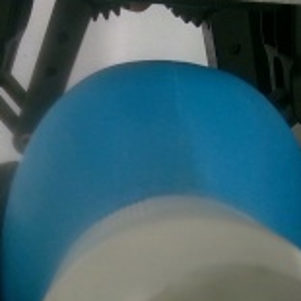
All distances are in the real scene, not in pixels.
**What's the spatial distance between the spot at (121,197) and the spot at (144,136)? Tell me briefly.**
It comes to 13 millimetres.

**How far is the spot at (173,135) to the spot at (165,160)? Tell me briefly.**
My estimate is 6 millimetres.

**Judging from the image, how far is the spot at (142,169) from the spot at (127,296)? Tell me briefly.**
Looks like 24 millimetres.

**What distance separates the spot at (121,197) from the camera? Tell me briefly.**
It's roughly 69 millimetres from the lens.

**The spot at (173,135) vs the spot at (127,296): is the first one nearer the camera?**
No

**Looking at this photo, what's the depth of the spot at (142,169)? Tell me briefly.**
Around 71 millimetres.

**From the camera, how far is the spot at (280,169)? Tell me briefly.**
83 millimetres, roughly.

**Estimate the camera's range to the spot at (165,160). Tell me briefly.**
The camera is 72 millimetres from the spot at (165,160).

